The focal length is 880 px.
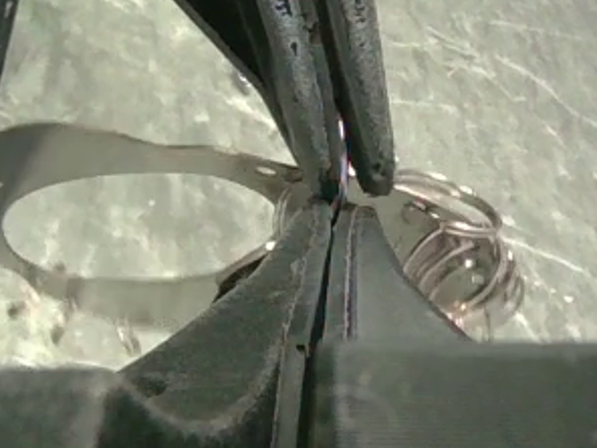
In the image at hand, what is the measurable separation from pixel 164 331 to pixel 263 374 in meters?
0.344

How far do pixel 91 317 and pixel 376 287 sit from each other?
1.051ft

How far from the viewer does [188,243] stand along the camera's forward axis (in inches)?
17.31

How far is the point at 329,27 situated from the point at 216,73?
367 mm

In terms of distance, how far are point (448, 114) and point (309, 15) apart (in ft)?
1.367

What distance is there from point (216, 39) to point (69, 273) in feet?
0.862

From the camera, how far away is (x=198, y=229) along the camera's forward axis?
444 mm

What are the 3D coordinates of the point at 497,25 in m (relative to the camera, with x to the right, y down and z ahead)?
(0.141, -0.140, 0.600)

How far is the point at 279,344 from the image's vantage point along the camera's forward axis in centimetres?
8.9

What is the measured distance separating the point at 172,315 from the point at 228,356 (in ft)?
1.109

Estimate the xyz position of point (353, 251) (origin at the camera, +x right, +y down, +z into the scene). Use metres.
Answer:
(0.008, 0.003, 0.118)

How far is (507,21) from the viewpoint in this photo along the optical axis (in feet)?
1.997

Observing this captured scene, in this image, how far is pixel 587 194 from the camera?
21.58 inches

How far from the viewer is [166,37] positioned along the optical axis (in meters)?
0.496

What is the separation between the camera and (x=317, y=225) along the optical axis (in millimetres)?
133

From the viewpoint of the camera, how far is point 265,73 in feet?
0.520

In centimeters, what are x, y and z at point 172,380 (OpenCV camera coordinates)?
(-1.1, 1.3, 7.8)

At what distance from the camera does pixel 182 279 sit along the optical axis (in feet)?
1.390
